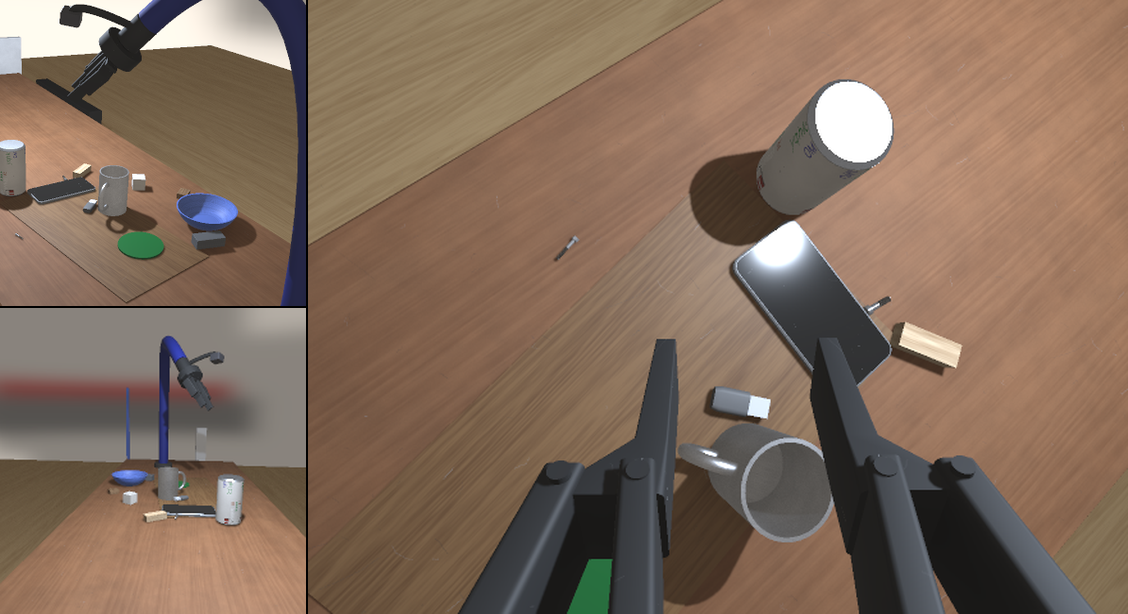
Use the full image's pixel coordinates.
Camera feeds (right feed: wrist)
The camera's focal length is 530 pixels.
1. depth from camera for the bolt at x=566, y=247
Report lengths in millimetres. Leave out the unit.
431
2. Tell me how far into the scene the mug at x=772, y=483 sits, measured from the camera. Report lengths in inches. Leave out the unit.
17.6
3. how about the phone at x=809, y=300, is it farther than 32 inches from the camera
No.
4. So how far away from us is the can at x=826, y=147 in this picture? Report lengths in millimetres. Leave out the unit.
361
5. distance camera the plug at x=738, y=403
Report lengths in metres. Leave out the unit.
0.440
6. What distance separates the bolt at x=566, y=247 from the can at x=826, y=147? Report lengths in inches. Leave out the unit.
8.5
